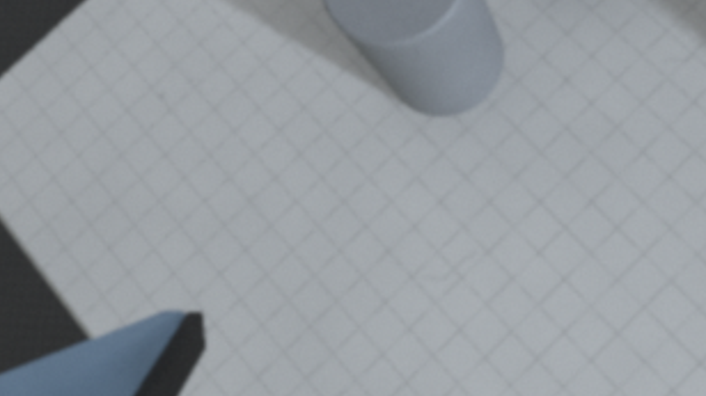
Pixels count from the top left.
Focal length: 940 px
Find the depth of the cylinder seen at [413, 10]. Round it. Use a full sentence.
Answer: Relative to the camera, the cylinder seen at [413, 10] sits at a depth of 21 cm.
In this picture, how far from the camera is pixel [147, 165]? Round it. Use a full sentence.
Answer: In this image, the depth of pixel [147, 165] is roughly 29 cm.
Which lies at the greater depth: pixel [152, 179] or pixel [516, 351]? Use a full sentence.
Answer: Ranking pixel [152, 179] and pixel [516, 351] by depth, the farther comes out as pixel [152, 179].
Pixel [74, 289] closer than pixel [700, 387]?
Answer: no
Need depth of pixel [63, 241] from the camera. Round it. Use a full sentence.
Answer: From the lens, pixel [63, 241] is about 29 cm away.
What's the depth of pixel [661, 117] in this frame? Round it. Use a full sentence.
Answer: The range from the camera to pixel [661, 117] is 25 cm.
